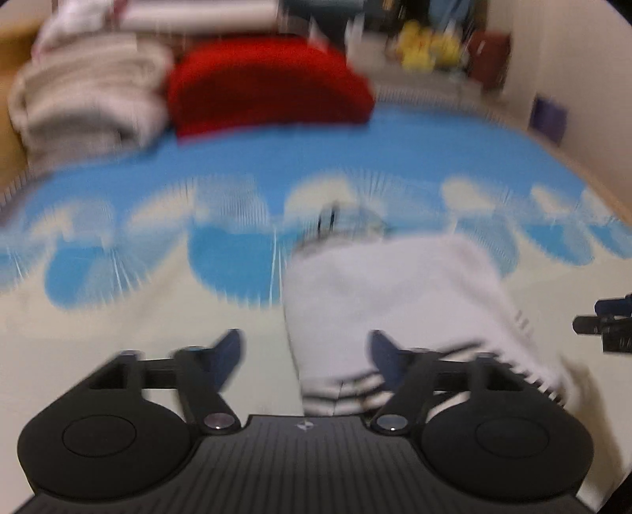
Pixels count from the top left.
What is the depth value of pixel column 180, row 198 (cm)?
49.7 cm
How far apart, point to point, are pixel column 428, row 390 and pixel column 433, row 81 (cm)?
147.8 cm
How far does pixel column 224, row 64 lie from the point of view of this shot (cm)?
56.4 cm
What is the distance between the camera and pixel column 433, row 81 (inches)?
43.6 in
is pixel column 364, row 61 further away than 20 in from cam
Yes
